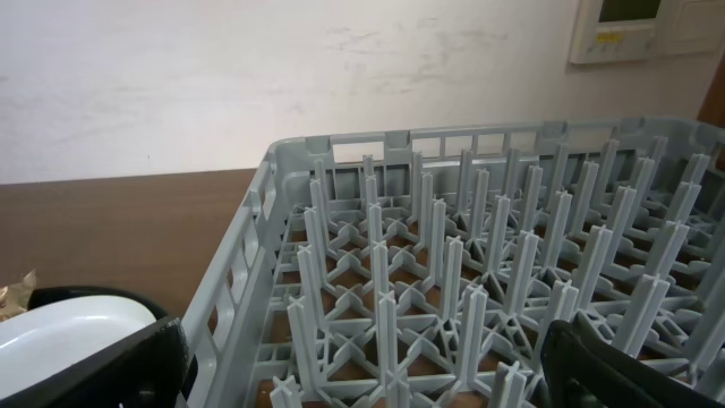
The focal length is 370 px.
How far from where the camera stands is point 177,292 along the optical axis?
14.52 inches

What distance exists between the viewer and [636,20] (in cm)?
52.0

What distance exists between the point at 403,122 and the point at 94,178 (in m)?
0.54

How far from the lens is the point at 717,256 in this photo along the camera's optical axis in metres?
0.29

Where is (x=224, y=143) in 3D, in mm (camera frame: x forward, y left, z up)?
(605, 221, 98)

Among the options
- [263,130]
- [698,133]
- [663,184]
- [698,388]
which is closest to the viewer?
[698,388]

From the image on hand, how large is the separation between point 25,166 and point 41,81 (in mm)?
160

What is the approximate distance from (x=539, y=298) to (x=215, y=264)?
0.26 meters

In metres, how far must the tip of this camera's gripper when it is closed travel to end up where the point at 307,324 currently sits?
0.14

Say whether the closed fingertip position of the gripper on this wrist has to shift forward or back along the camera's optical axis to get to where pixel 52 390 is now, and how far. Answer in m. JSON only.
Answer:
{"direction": "back", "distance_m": 0.036}

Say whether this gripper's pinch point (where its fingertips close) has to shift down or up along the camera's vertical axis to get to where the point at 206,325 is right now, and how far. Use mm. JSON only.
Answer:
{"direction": "down", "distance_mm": 35}

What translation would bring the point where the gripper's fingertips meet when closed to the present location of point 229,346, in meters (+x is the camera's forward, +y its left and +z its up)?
(0.137, 0.082, -0.056)

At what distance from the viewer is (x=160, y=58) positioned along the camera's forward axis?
0.54 meters

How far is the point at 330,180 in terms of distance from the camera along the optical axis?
0.47 metres

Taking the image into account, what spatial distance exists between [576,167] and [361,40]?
0.34 meters

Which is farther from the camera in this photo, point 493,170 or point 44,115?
point 44,115

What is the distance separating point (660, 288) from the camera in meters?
0.22

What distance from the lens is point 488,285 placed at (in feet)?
1.09

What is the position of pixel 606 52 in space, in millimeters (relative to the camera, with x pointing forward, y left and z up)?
(539, -366, 222)

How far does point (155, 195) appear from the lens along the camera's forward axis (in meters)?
0.56

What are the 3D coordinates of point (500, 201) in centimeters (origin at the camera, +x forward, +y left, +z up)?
(33.0, -12.7, 0.1)

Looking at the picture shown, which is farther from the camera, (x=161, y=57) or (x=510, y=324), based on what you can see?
(x=161, y=57)

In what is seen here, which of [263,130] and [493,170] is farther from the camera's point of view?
[263,130]

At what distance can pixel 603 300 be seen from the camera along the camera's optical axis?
12.36 inches

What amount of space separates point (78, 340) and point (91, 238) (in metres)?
0.20

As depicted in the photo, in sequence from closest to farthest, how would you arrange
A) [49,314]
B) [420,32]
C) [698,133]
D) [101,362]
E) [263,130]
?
[101,362]
[49,314]
[698,133]
[420,32]
[263,130]

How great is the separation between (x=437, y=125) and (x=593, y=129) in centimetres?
22.1
